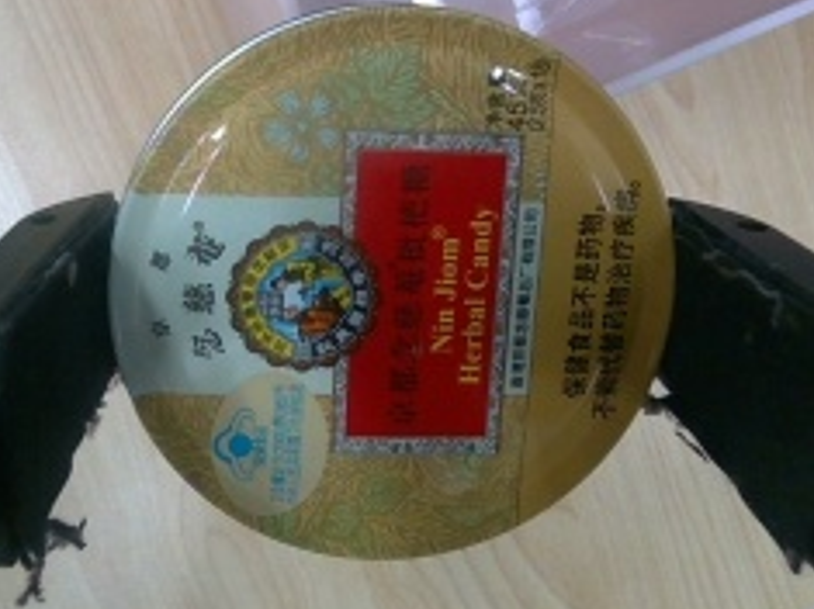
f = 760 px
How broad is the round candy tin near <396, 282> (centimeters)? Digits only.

6.2

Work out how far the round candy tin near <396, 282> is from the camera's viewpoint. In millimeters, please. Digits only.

82

